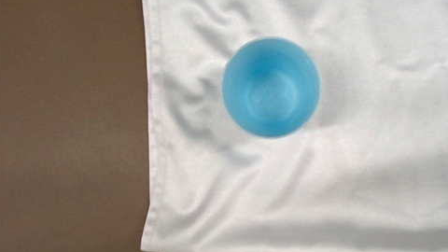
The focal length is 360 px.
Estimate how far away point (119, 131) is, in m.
0.36
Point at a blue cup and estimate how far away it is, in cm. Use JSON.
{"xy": [272, 84], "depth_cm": 35.4}
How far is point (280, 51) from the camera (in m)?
0.30
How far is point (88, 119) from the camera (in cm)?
36.3
